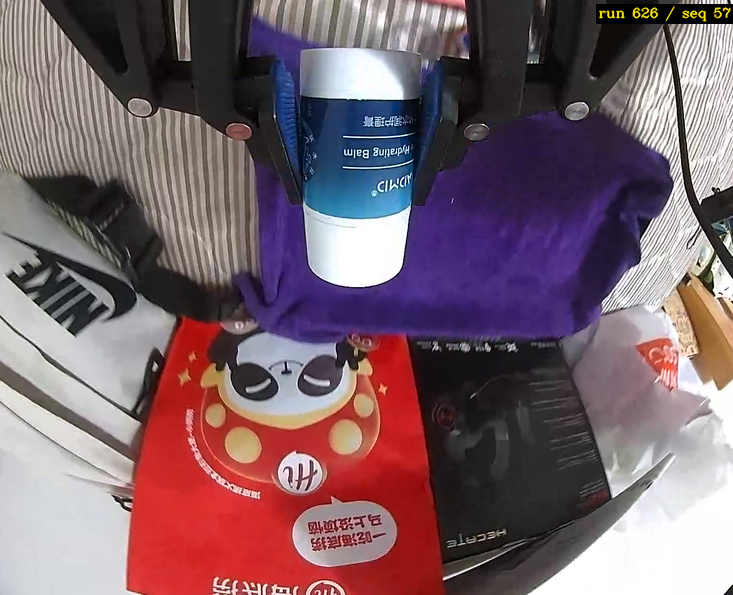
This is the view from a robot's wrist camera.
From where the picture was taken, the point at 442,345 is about 0.35 m away.
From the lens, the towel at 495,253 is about 0.28 m away.
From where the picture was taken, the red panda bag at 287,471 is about 0.22 m away.
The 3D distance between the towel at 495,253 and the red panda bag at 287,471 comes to 0.25 m.
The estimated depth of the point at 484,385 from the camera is 0.32 m.
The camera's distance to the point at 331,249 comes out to 0.10 m.
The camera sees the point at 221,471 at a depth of 0.21 m.
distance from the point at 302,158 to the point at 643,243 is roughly 0.40 m
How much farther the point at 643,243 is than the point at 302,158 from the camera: 0.19 m.
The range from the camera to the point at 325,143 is 0.08 m.
